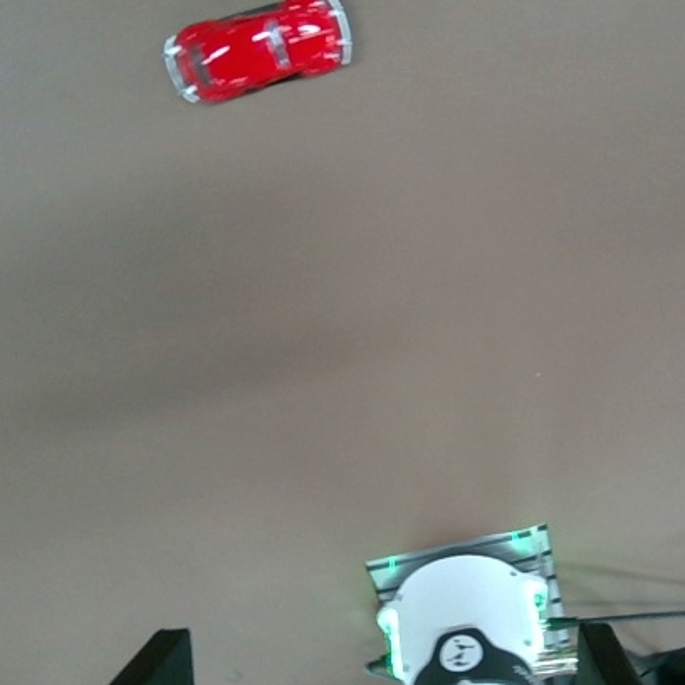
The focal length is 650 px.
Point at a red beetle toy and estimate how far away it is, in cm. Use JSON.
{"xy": [225, 57], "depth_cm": 41.2}
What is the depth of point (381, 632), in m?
0.753
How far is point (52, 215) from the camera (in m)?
0.474
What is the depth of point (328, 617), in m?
0.731
